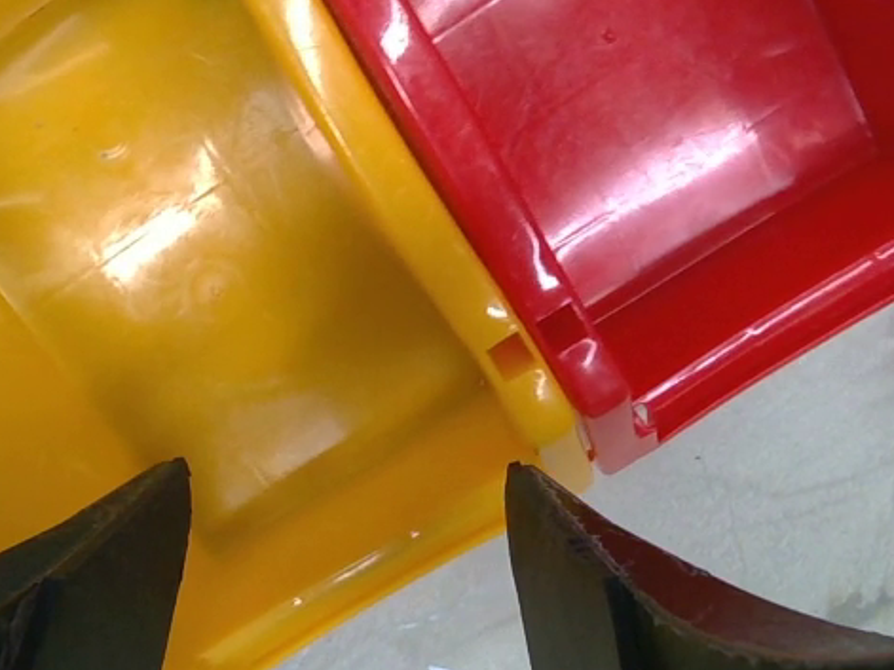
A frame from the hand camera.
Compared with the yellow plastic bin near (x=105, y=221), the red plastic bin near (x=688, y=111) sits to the right in the photo.
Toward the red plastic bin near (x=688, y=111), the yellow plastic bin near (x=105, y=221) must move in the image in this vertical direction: up.
